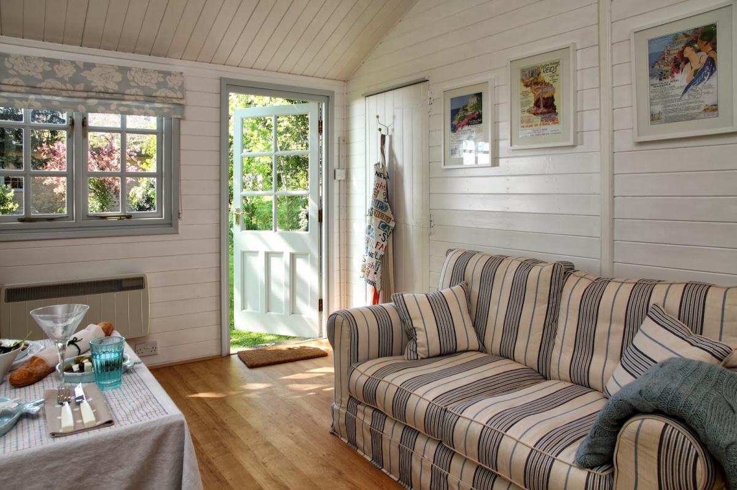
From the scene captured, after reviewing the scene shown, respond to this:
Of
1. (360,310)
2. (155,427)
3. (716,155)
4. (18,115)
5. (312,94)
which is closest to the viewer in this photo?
(155,427)

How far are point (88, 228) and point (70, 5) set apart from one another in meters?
1.33

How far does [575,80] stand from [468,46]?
33.1 inches

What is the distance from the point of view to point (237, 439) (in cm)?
275

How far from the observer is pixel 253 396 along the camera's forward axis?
3.36 metres

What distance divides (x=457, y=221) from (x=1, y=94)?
2.79 metres

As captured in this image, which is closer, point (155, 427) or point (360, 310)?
point (155, 427)

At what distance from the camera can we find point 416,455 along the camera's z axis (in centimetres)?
224

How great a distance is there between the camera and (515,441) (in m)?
1.82

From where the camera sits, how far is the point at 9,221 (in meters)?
3.40

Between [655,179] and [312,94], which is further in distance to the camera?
[312,94]

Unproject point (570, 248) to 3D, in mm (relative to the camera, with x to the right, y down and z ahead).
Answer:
(1023, 16, 2828)

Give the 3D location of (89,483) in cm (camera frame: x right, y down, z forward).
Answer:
(-63, 54, 127)

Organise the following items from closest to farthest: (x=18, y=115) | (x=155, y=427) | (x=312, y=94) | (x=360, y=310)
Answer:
(x=155, y=427) < (x=360, y=310) < (x=18, y=115) < (x=312, y=94)

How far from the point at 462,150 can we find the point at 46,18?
2538 mm

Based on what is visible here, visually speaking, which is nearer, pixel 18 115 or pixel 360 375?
pixel 360 375

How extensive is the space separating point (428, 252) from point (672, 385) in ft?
7.49

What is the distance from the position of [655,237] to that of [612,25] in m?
1.00

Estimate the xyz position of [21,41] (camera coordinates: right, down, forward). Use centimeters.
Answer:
(-204, -120, 329)

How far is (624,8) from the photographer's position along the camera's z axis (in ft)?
8.30

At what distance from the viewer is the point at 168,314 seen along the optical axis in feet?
12.8

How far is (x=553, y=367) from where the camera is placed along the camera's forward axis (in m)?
2.41

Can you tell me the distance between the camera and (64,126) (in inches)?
139
